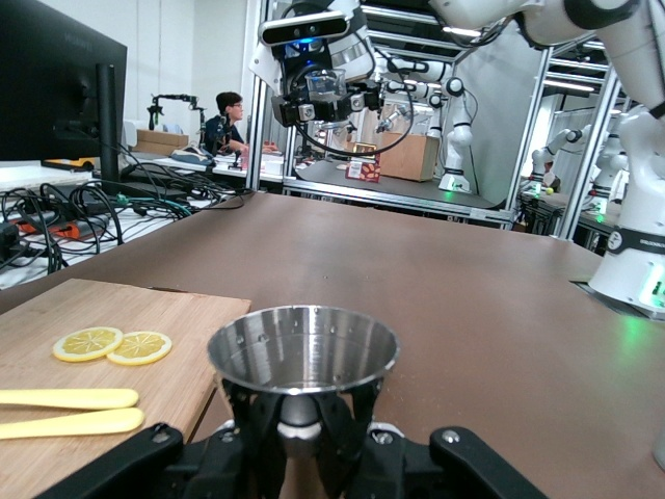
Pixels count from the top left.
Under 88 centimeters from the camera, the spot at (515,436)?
Yes
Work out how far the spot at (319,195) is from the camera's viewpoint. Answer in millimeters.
2217 millimeters
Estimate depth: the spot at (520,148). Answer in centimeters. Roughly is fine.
214 centimeters
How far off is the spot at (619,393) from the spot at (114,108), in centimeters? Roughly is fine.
117 centimeters
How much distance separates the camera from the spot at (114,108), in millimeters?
1002 millimeters
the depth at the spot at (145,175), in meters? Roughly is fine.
1.25 meters
